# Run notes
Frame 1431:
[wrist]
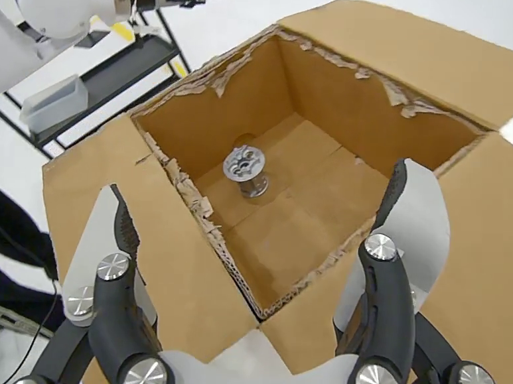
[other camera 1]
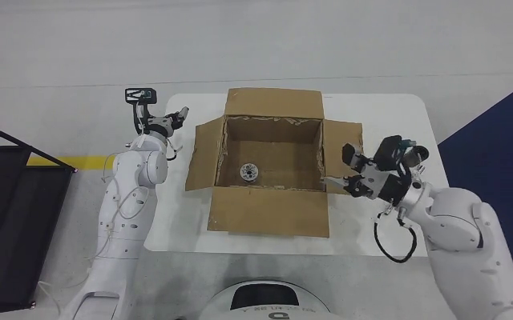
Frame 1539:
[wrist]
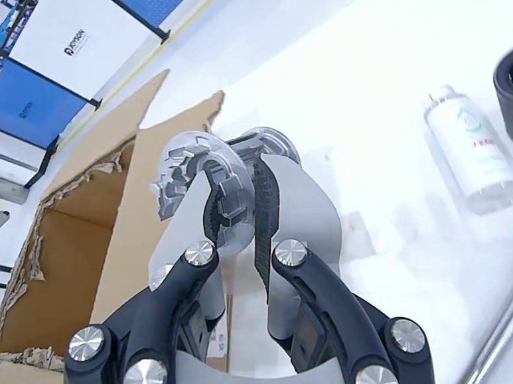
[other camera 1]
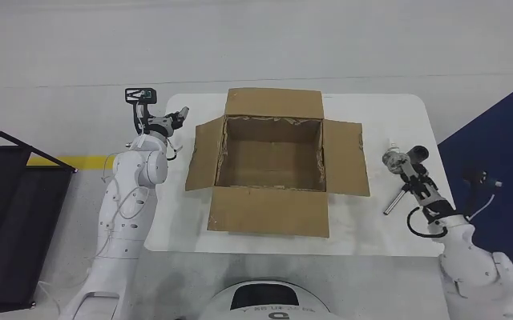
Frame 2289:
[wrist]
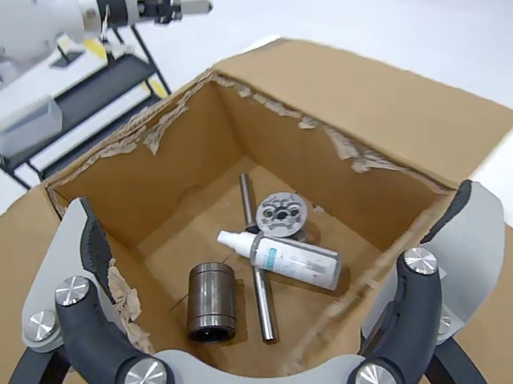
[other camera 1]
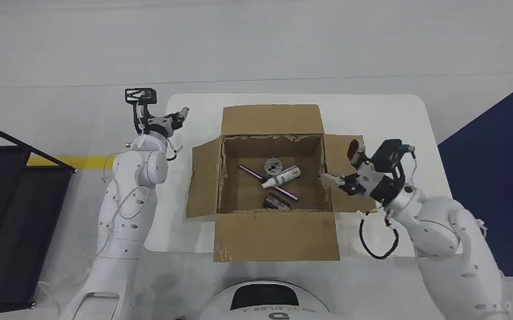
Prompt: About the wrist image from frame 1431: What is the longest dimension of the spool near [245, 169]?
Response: 7.1 centimeters.

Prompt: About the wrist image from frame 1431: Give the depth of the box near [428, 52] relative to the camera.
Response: 32.1 centimeters.

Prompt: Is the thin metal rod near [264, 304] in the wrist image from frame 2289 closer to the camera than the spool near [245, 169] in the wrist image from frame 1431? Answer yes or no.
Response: Yes.

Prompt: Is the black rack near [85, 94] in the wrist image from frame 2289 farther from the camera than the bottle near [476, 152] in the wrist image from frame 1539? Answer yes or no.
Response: Yes.

